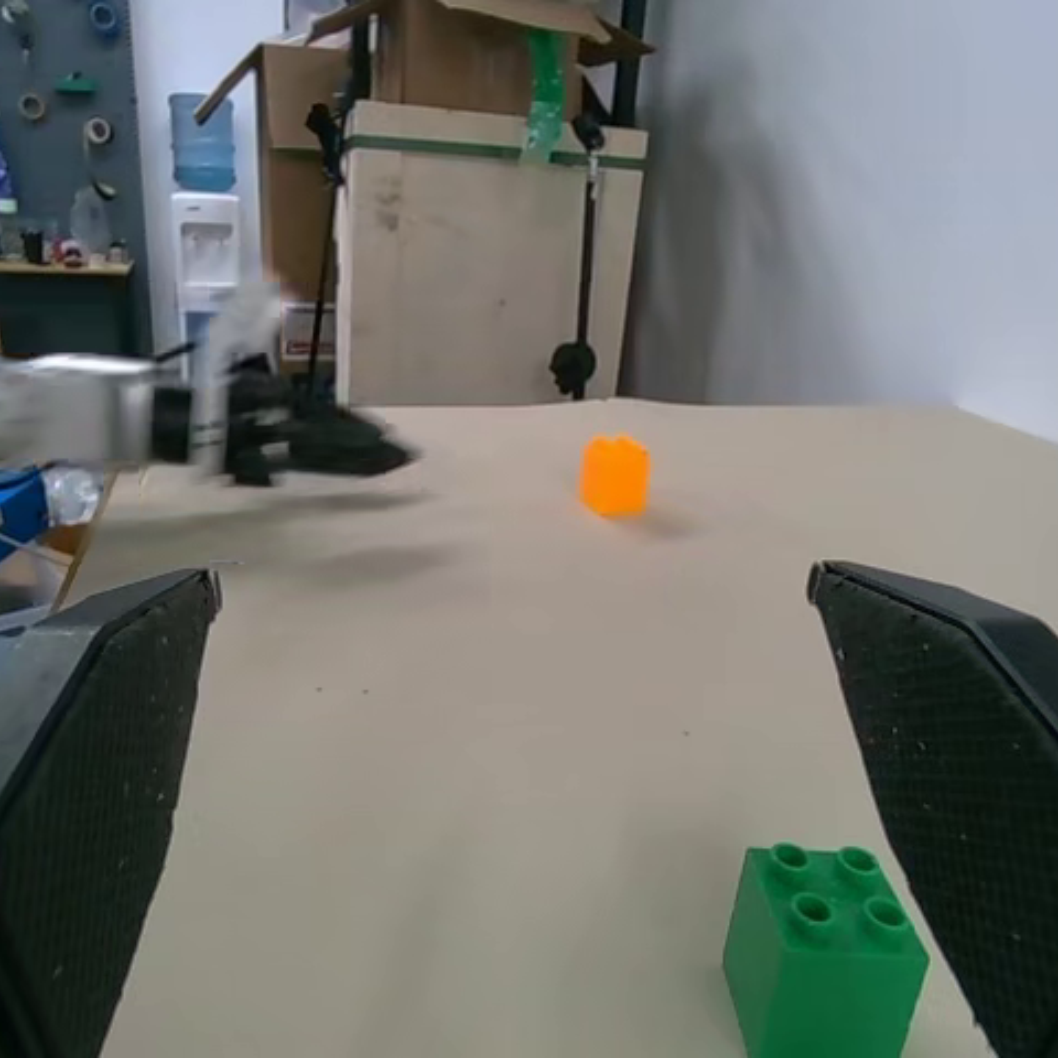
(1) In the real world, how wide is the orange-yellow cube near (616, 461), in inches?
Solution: 1.5
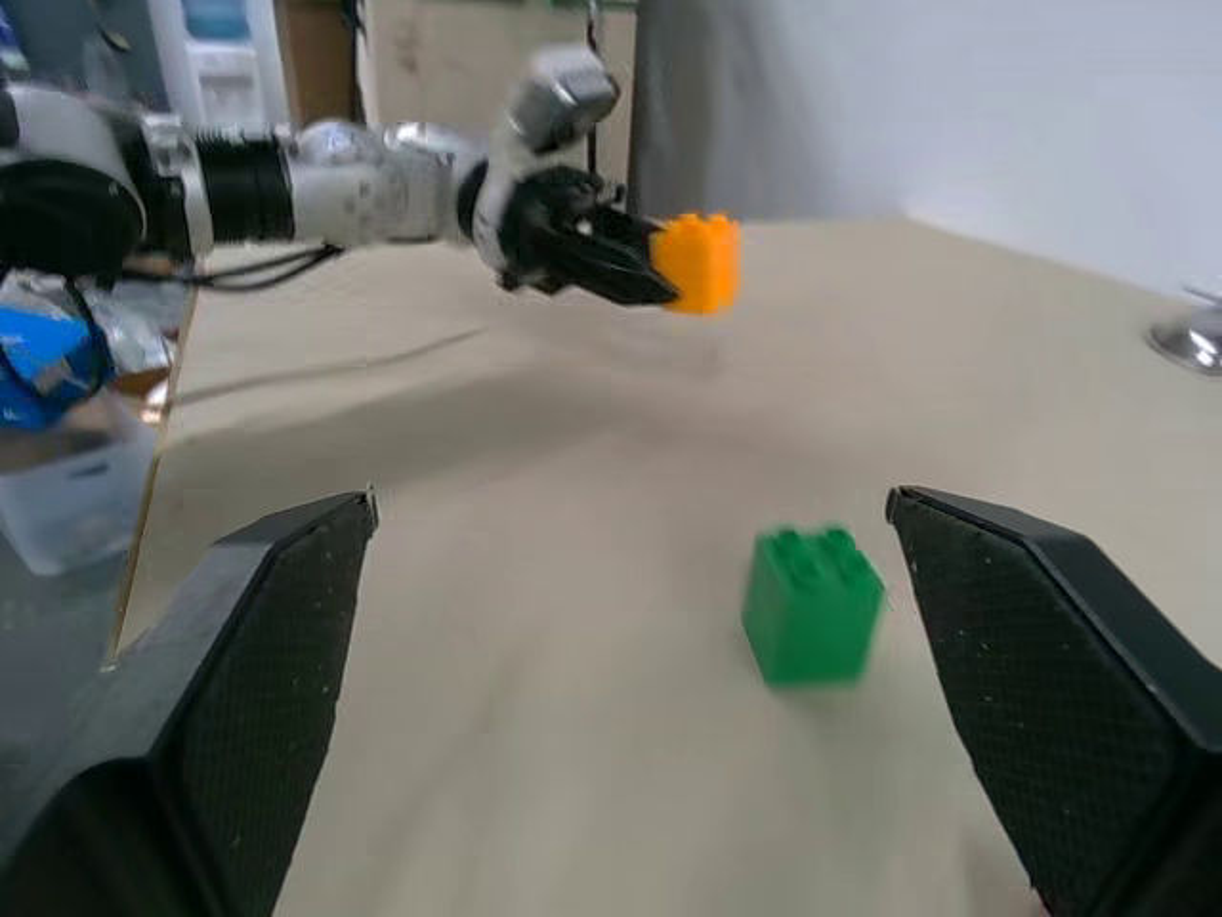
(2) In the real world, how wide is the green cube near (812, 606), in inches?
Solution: 1.7
